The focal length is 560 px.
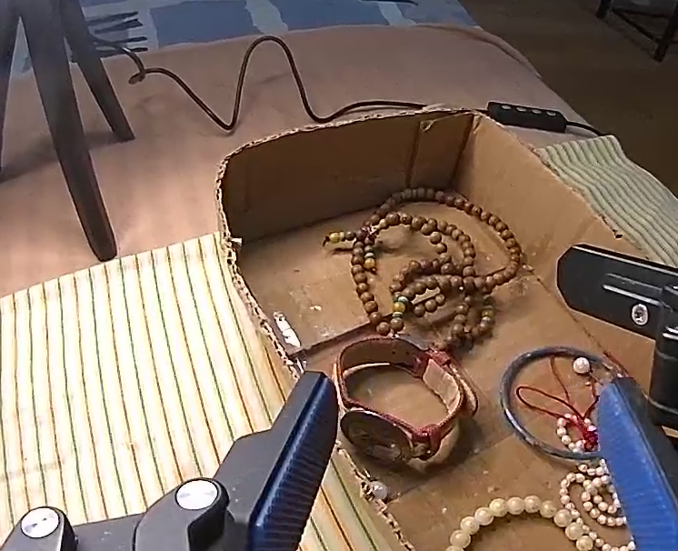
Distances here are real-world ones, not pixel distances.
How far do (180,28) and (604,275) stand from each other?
1.731 ft

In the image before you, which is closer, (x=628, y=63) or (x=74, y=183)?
(x=74, y=183)

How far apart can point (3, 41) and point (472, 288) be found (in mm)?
301

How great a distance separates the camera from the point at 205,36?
1.685ft

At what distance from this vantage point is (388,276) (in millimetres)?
295

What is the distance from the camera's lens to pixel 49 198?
33.2cm

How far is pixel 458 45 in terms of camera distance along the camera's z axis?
0.537 meters

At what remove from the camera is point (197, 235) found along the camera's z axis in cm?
32.2

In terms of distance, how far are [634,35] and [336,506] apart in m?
1.907

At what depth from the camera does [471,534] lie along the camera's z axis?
0.662 ft

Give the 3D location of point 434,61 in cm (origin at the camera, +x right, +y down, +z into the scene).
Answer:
(8.6, -20.4, 50.2)

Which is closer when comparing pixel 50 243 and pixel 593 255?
pixel 593 255

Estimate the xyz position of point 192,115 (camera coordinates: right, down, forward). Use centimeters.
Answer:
(-11.4, -11.6, 40.1)

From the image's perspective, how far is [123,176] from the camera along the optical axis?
0.353 m

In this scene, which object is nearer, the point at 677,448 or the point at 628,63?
the point at 677,448

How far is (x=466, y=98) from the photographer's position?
46.0 centimetres

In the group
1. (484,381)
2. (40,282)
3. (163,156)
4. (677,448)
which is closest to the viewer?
(677,448)

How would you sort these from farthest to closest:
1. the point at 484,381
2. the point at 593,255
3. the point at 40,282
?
the point at 40,282 → the point at 484,381 → the point at 593,255

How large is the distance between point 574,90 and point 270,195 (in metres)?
1.164

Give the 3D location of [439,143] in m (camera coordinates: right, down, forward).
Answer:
(0.059, -0.079, 0.325)

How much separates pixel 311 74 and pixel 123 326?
0.283 meters

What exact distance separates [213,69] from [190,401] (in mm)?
309

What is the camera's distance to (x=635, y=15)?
1713 millimetres
